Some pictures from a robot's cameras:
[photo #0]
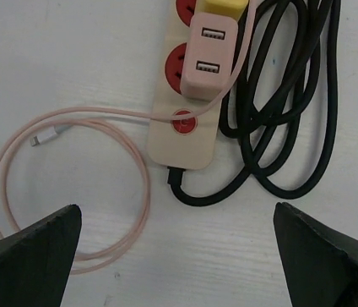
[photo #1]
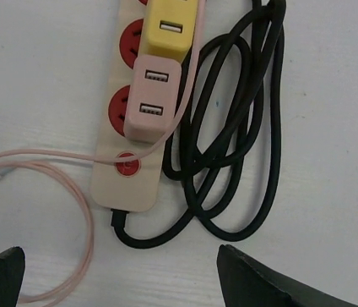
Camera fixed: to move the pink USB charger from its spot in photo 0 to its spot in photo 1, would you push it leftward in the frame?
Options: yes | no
yes
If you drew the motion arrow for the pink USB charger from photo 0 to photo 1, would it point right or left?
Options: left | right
left
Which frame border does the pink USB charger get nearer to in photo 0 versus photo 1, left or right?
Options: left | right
right
